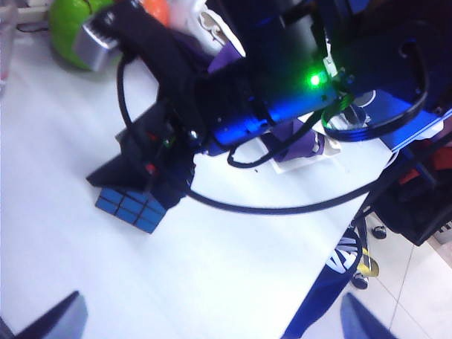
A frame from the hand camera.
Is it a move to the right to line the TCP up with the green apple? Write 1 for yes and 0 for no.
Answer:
0
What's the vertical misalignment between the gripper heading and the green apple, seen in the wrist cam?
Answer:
Up 5.3 centimeters
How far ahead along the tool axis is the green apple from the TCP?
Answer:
30.0 centimeters
